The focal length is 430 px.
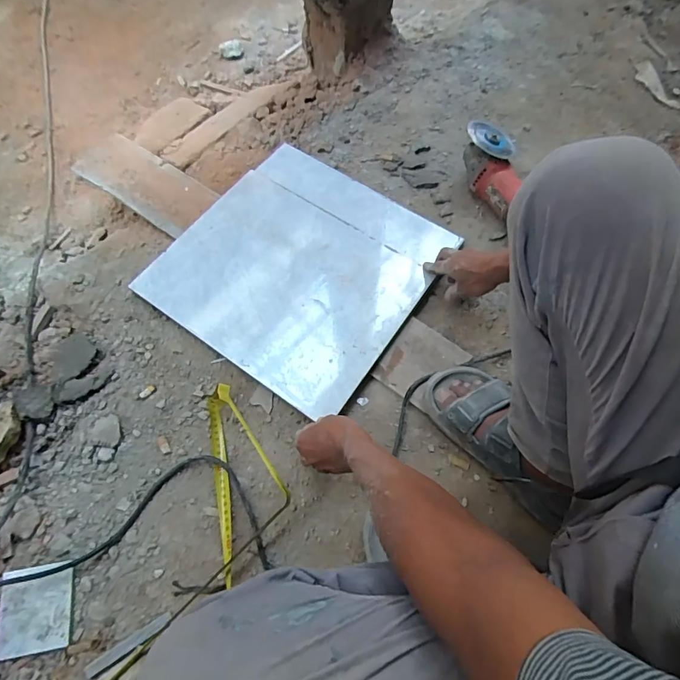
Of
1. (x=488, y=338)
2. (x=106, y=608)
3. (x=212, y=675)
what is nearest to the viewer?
(x=212, y=675)

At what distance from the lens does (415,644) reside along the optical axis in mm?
269

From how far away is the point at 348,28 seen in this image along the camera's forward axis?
0.847 m

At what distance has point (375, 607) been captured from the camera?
11.49 inches

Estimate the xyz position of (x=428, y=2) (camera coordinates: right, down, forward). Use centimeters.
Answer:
(26.8, -102.1, 124.5)

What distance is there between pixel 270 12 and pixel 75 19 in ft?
1.808

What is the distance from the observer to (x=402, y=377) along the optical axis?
2.124 ft

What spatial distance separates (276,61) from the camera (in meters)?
1.124

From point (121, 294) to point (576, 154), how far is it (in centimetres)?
68.2

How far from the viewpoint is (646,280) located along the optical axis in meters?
0.269

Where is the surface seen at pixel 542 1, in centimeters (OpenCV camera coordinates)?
(52.2, -87.1, 104.9)

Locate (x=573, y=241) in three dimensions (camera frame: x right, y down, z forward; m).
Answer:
(0.156, -0.066, 0.278)

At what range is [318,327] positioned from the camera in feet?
2.182

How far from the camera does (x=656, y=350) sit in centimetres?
28.9

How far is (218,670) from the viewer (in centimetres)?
23.4

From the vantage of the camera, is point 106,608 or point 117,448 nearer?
point 106,608

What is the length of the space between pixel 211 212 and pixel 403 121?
16.95 inches

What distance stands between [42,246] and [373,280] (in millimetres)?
698

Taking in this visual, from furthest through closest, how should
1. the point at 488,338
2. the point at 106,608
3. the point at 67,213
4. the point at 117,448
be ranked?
the point at 67,213, the point at 488,338, the point at 117,448, the point at 106,608

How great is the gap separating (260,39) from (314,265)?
87.5cm

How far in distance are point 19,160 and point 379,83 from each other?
33.26 inches

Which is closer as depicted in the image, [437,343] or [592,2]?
[437,343]
